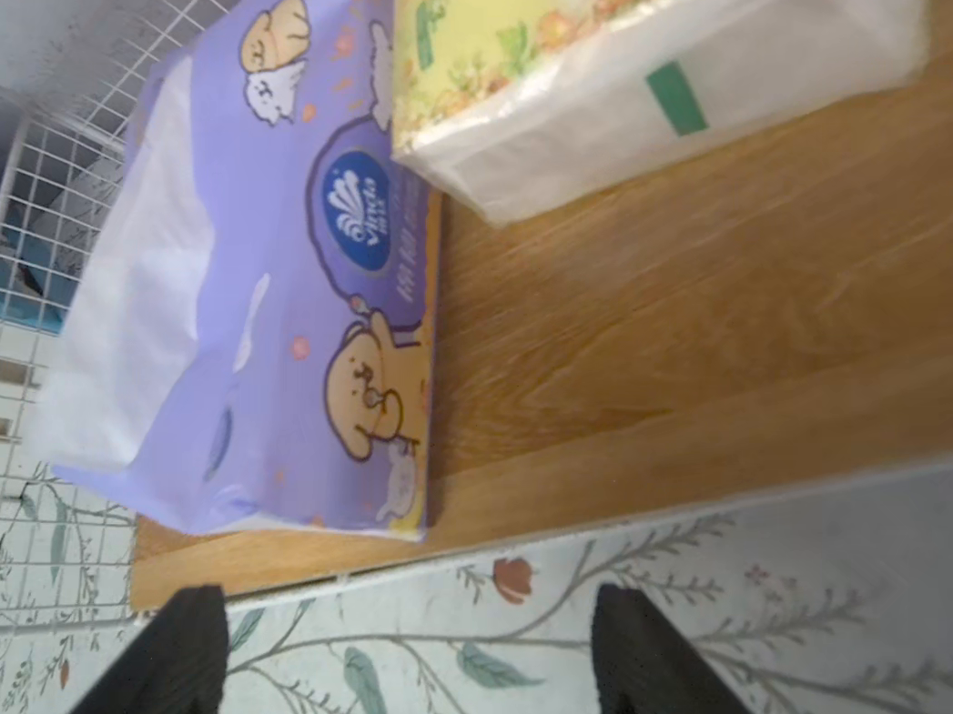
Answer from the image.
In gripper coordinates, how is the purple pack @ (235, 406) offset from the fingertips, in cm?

left: 3.7, then up: 0.8, then forward: 4.1

